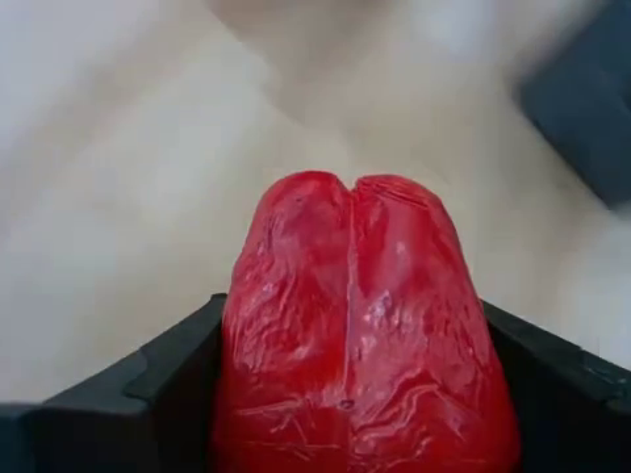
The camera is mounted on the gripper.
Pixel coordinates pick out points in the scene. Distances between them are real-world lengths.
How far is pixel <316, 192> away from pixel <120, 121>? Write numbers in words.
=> Five inches
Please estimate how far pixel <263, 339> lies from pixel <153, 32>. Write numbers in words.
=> Seven inches
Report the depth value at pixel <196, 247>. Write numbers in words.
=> Seven inches
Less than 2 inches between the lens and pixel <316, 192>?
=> No
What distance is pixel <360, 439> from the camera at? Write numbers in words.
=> Three inches
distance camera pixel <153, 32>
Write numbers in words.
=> Eight inches
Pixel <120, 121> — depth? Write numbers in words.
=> Seven inches
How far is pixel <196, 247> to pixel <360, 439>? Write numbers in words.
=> Five inches
